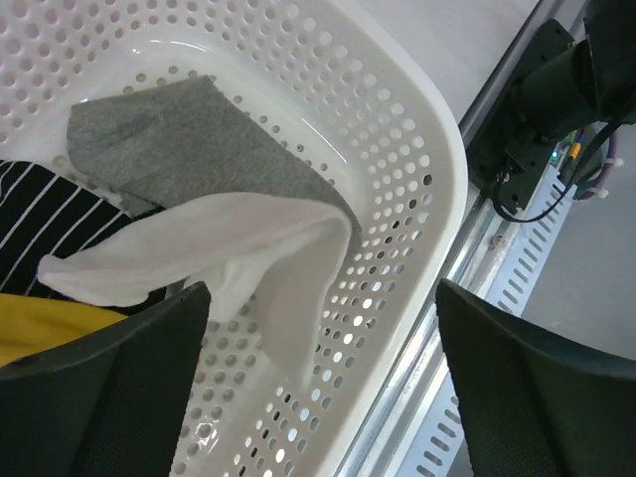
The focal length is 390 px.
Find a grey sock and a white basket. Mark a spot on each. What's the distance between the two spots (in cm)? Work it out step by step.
Grey sock: pixel (171, 144), depth ≈ 23.2 cm
White basket: pixel (316, 74), depth ≈ 24.7 cm
Difference across the image ≈ 9.9 cm
Depth difference = 24.7 - 23.2 = 1.5 cm
Total distance = √(difference across the image² + depth difference²) = √(9.9² + 1.5²) = 10.0 cm
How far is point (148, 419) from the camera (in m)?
0.10
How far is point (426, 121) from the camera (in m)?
0.23
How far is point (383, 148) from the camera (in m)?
0.26
